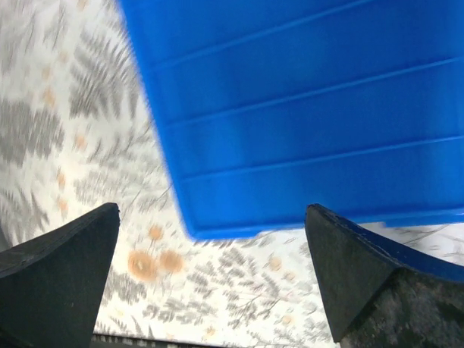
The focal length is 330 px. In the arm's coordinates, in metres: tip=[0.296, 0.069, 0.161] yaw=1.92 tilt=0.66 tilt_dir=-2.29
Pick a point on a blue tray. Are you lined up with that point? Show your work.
Blue tray: at (311, 78)
Where the gripper would land, going straight down: (252, 164)
Error right in the image ≈ 0.033 m
Error up in the image ≈ 0.056 m
Image right, in the arm's axes = (cos(yaw), sin(yaw)) = (cos(1.92), sin(1.92)) = (-0.342, 0.940)
Image up, in the arm's axes = (-sin(yaw), cos(yaw)) = (-0.940, -0.342)
Move = error right × image right + error up × image up = 0.033 × (-0.342, 0.940) + 0.056 × (-0.940, -0.342) = (-0.064, 0.012) m
Goal = tip + move = (0.296, 0.069) + (-0.064, 0.012) = (0.232, 0.081) m
Distance to move = √((-0.064)² + 0.012²) = 0.065 m
Lined up (within 0.02 m)? 0.065 ≥ 0.02, so no
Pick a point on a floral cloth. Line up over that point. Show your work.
Floral cloth: at (23, 42)
Where the gripper would land, going straight down: (252, 164)
Error right in the image ≈ -0.275 m
Error up in the image ≈ 0.089 m
Image right, in the arm's axes = (cos(yaw), sin(yaw)) = (cos(1.92), sin(1.92)) = (-0.342, 0.940)
Image up, in the arm's axes = (-sin(yaw), cos(yaw)) = (-0.940, -0.342)
Move = error right × image right + error up × image up = -0.275 × (-0.342, 0.940) + 0.089 × (-0.940, -0.342) = (0.010, -0.289) m
Goal = tip + move = (0.296, 0.069) + (0.010, -0.289) = (0.306, -0.220) m
Distance to move = √(0.010² + (-0.289)²) = 0.289 m
Lined up before moving (within 0.02 m)? 0.289 ≥ 0.02, so no
